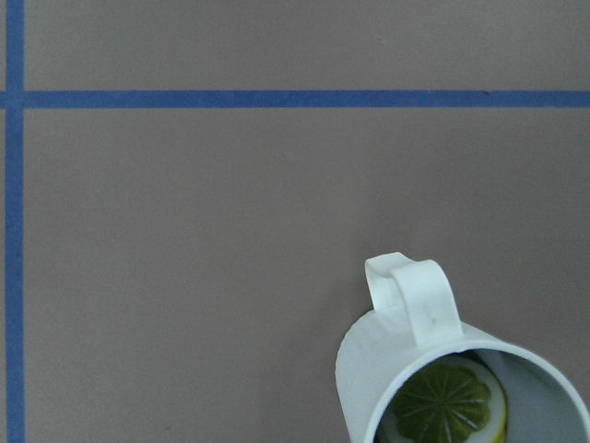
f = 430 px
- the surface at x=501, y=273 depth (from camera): 24.3 cm.
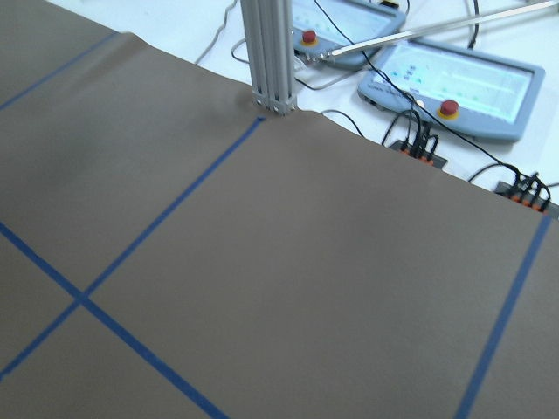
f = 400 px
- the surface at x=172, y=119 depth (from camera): 63.9 cm.
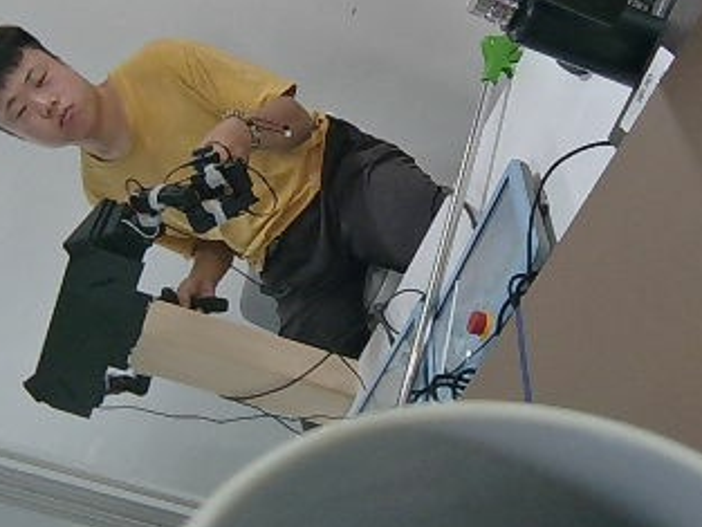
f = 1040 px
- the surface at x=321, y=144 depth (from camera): 217.2 cm.
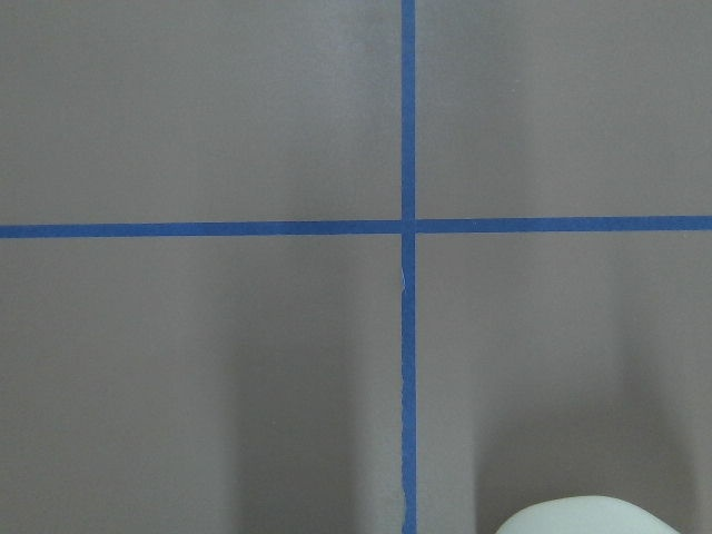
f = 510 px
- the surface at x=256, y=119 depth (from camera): 38.2 cm.
